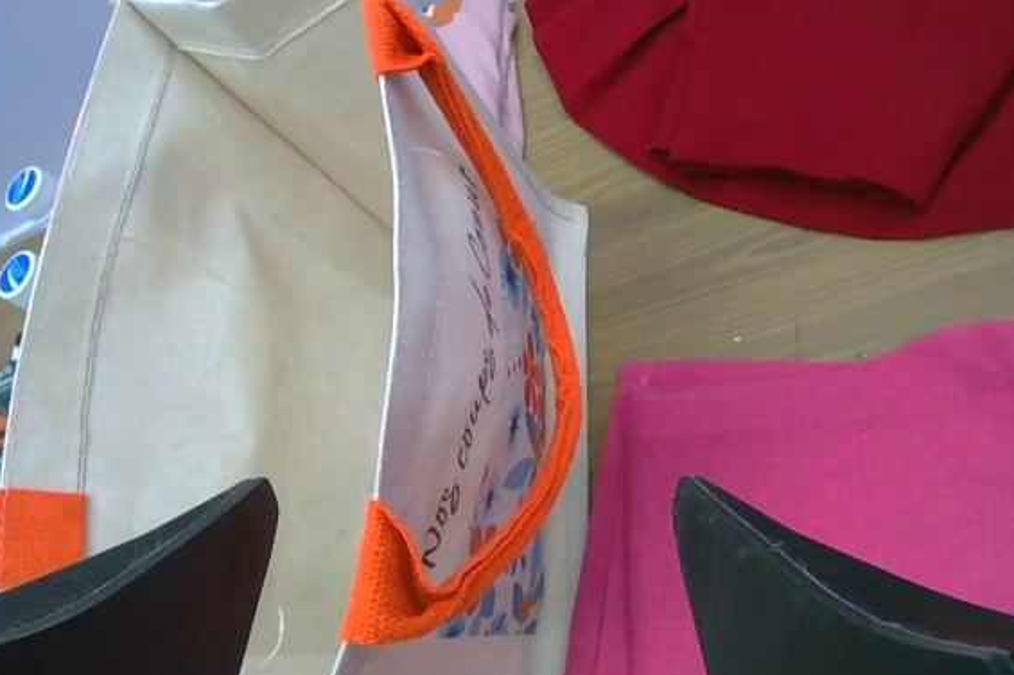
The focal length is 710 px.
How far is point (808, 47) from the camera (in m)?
0.425
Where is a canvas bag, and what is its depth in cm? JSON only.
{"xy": [297, 270], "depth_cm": 42.1}
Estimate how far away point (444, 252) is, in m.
0.249
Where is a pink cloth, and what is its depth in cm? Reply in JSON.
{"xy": [910, 458], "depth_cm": 34.2}
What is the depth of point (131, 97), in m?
0.334
